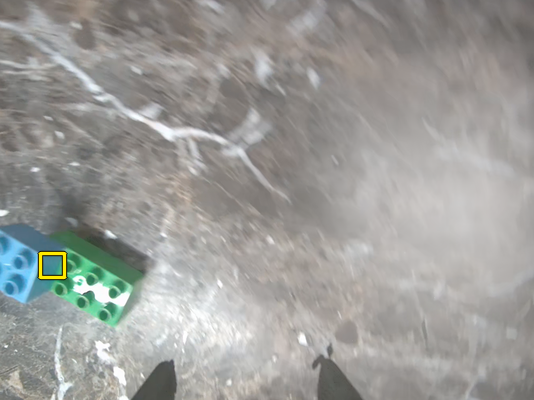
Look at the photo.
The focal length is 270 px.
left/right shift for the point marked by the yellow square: 11.9 cm to the left.
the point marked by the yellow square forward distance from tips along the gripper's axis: 7.4 cm.
